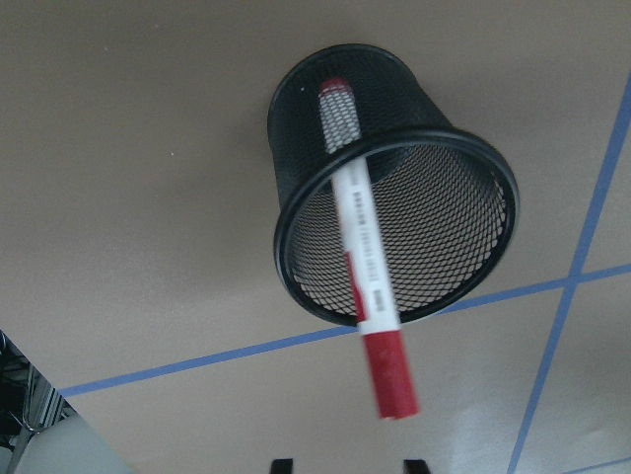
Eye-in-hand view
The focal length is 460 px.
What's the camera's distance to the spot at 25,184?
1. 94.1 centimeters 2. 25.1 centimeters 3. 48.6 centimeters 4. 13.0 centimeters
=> 2. 25.1 centimeters
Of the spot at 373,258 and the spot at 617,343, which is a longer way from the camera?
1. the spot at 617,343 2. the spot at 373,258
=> 1. the spot at 617,343
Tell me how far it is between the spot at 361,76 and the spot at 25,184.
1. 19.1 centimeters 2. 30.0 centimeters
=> 1. 19.1 centimeters
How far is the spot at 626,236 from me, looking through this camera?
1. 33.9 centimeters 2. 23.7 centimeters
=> 1. 33.9 centimeters
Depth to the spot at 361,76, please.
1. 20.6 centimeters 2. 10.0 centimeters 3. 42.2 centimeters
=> 1. 20.6 centimeters
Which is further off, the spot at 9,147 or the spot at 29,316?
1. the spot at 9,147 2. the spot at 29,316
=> 2. the spot at 29,316
